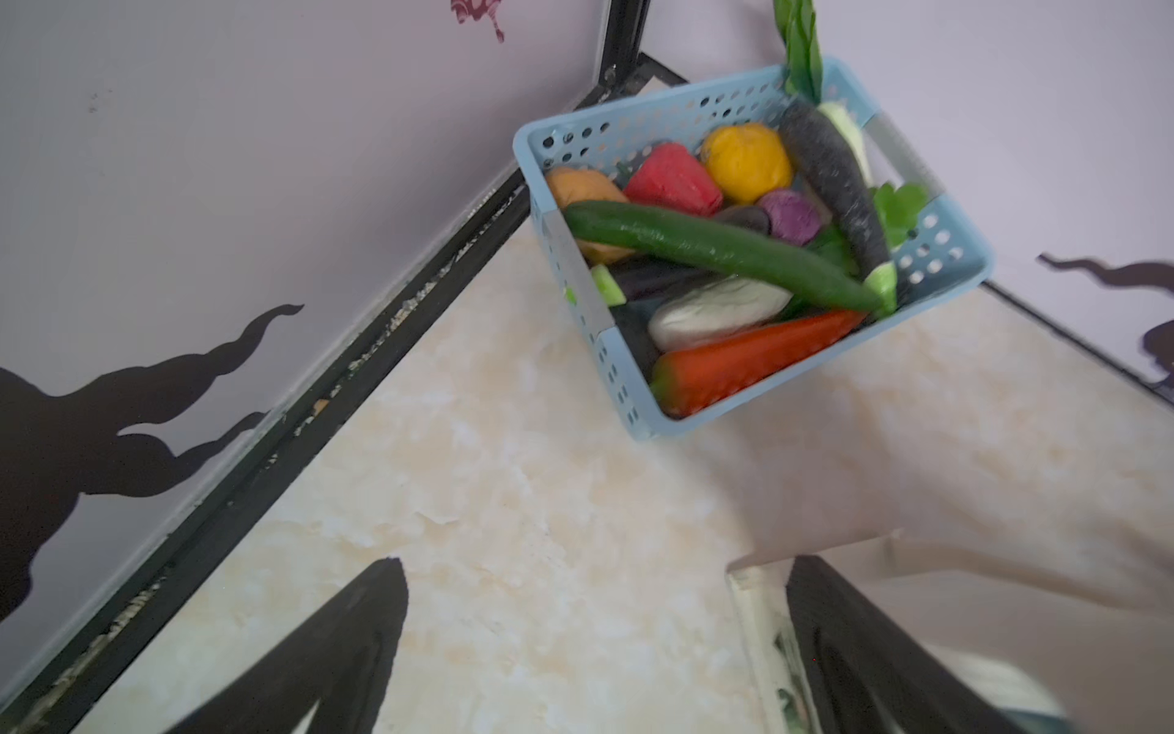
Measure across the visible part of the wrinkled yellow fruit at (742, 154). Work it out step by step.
Real size ≈ 5.9 cm
Opposite edges: (729, 126), (762, 195)
Size in pixels = √((762 - 729)² + (195 - 126)²) = 76 px
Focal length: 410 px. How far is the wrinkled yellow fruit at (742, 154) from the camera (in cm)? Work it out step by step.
Distance from the camera = focal length × real size / size in pixels = 410 × 5.9 / 76 = 31.8 cm
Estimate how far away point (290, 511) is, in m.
0.248
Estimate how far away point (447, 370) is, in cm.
29.2
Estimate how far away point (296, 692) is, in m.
0.063
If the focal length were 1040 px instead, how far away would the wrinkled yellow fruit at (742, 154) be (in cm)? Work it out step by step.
Distance from the camera = focal length × real size / size in pixels = 1040 × 5.9 / 76 = 80.7 cm
